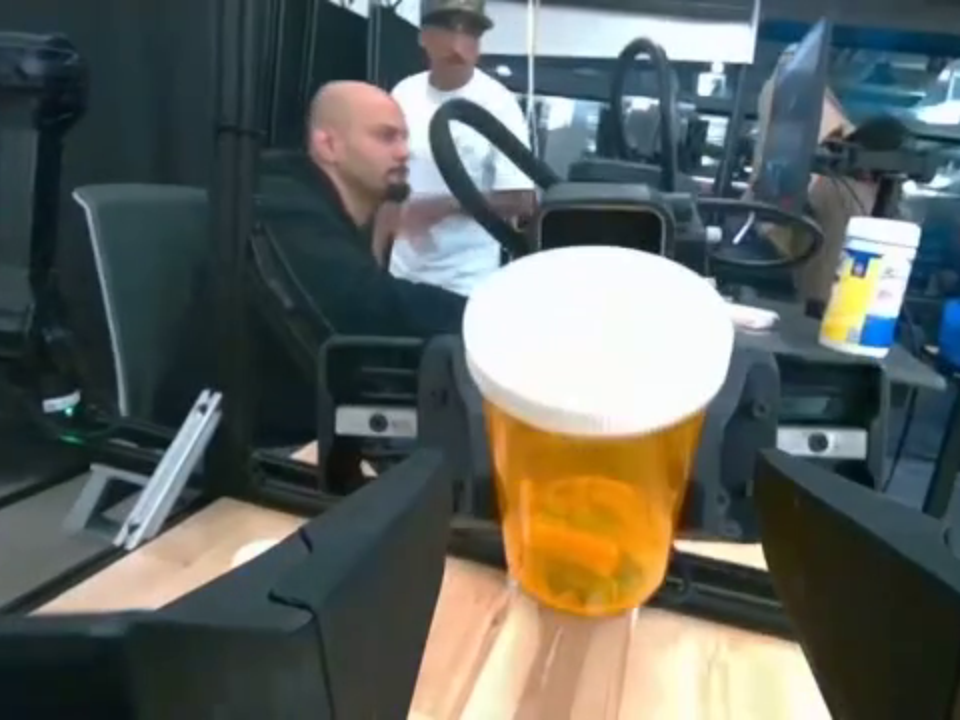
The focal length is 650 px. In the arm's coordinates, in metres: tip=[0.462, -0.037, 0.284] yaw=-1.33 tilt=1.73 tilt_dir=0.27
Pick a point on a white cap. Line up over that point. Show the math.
White cap: pixel (599, 327)
Going straight down, the gripper lands at: (612, 469)
Offset right in the picture ≈ -0.006 m
Offset up in the picture ≈ 0.007 m
Picture right, in the arm's axes = (cos(yaw), sin(yaw)) = (cos(-1.33), sin(-1.33)) = (0.238, -0.971)
Picture up, in the arm's axes = (-sin(yaw), cos(yaw)) = (0.971, 0.238)
Move = offset right × picture right + offset up × picture up = -0.006 × (0.238, -0.971) + 0.007 × (0.971, 0.238) = (0.005, 0.007) m
New position = tip + move = (0.462, -0.037) + (0.005, 0.007) = (0.467, -0.030) m
Length of the move = √(0.005² + 0.007²) = 0.009 m
Lined up already (within 0.02 m)? 0.009 < 0.02, so yes
